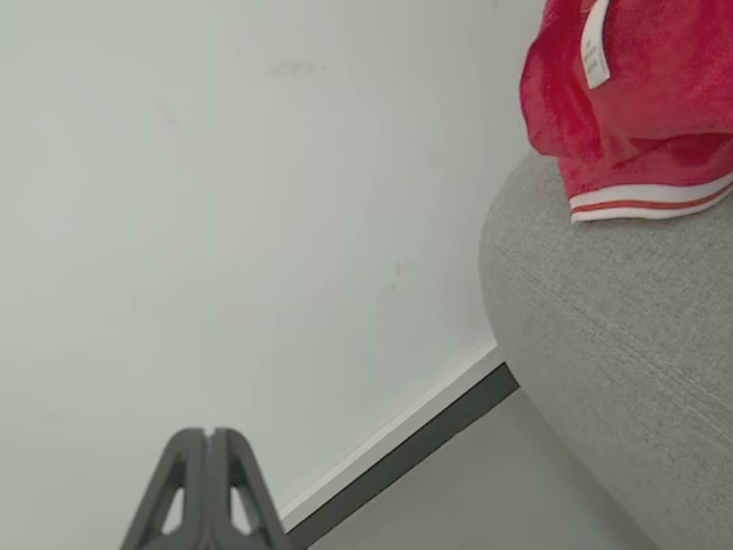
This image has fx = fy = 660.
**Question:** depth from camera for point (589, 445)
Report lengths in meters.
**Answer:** ~0.356 meters

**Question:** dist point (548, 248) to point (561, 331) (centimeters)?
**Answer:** ~4.7 centimeters

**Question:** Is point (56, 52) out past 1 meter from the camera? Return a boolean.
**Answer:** false

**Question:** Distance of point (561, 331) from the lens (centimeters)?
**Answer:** ~35.1 centimeters

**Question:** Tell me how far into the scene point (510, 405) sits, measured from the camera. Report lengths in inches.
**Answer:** ~31.0 inches

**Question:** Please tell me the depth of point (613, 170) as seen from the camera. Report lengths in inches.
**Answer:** ~12.8 inches

